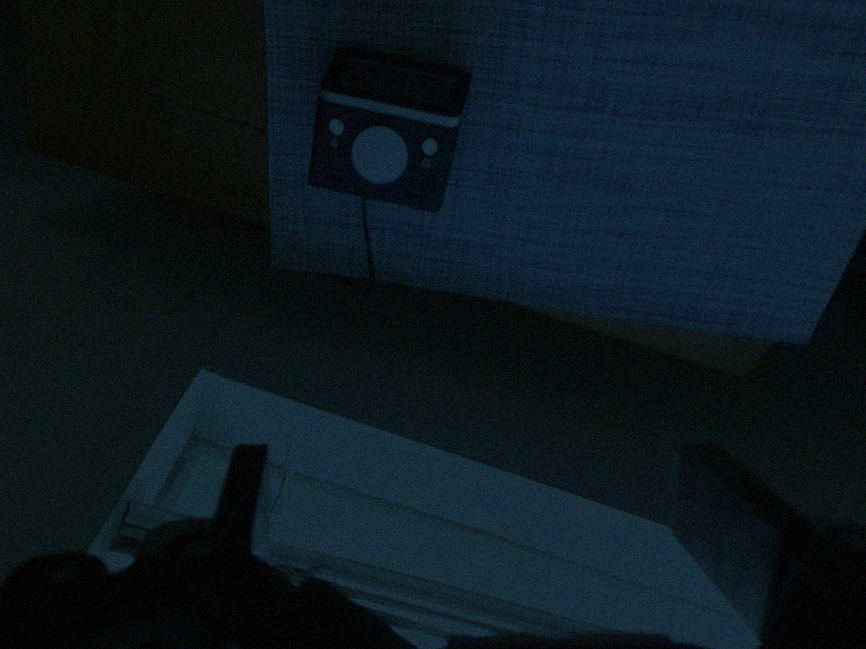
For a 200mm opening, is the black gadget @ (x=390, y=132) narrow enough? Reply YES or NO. YES
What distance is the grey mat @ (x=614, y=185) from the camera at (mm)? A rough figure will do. The distance from the camera to the grey mat @ (x=614, y=185) is 562mm.
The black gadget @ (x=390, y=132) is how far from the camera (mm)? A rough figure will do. Relative to the camera, the black gadget @ (x=390, y=132) sits at a depth of 510mm.
